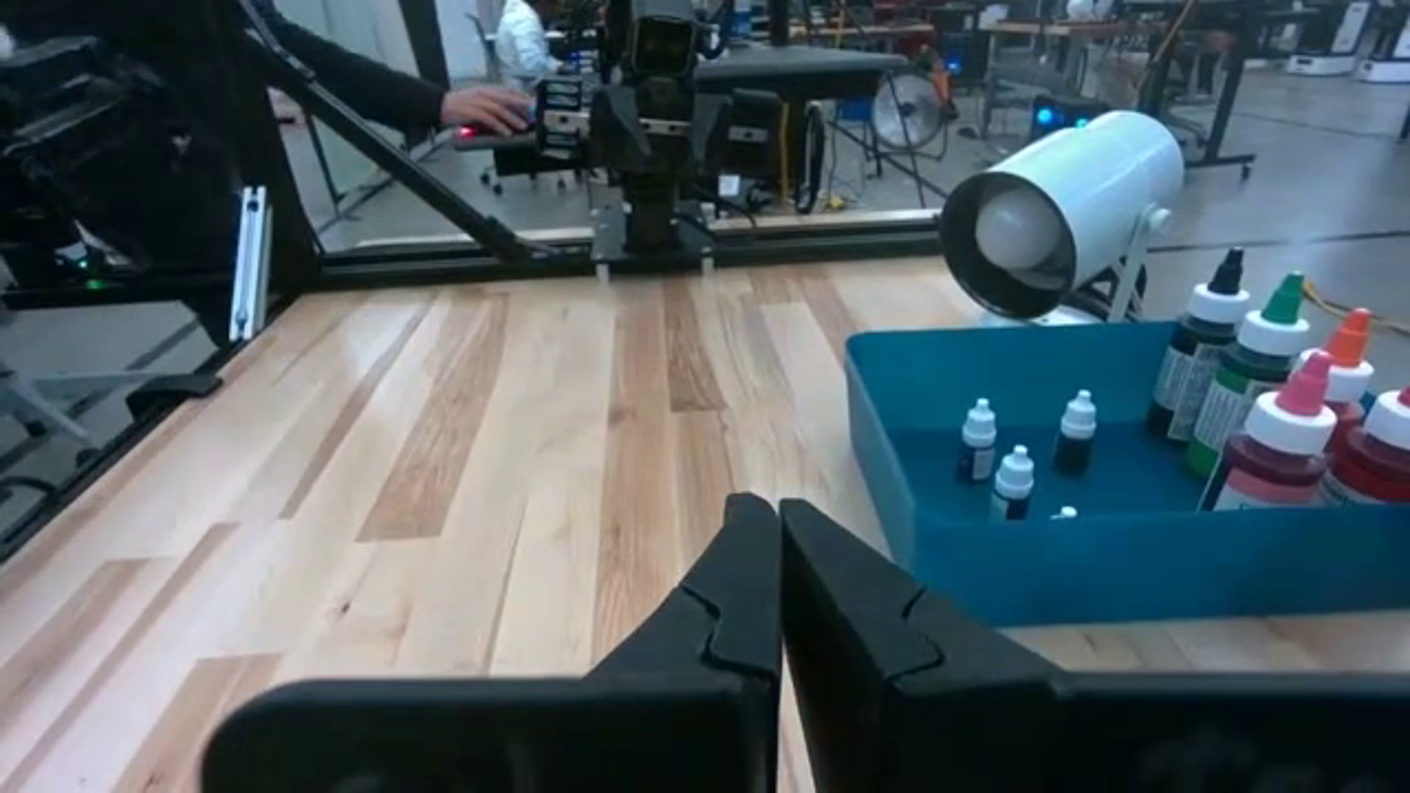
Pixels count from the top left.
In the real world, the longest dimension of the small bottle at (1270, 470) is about 6.7 centimeters.
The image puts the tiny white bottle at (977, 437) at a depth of 40.0 centimeters.
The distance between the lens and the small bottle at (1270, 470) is 29.2 centimeters.
